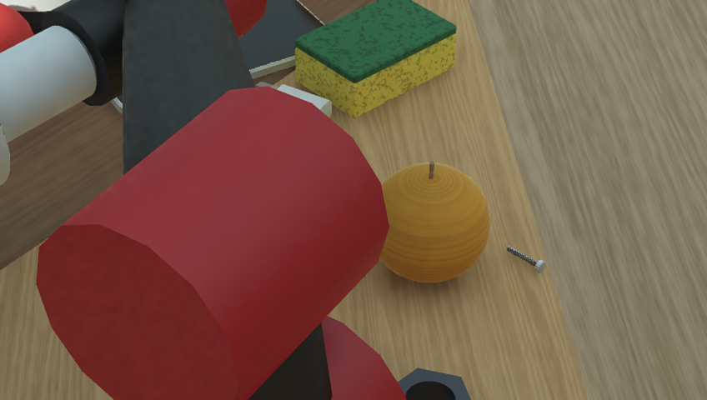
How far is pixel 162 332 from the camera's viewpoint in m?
0.418

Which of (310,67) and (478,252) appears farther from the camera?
(310,67)

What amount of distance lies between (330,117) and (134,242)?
550mm

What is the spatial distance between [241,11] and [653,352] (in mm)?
980

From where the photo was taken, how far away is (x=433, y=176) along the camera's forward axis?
795mm

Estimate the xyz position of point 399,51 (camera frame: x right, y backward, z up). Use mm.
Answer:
(29, -946, 94)

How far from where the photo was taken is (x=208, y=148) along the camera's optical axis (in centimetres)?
43.4

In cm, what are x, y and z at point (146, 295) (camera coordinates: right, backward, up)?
(-5.7, -41.3, -2.6)

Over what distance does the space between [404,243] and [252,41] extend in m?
0.266

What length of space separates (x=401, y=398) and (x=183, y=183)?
0.125 meters

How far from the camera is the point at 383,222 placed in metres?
0.460

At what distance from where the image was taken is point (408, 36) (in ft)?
3.149

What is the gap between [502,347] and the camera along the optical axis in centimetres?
78.4

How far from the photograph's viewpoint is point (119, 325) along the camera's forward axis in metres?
0.428

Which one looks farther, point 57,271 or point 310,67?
point 310,67

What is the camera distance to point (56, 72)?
0.765 meters

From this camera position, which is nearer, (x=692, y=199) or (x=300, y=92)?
(x=300, y=92)
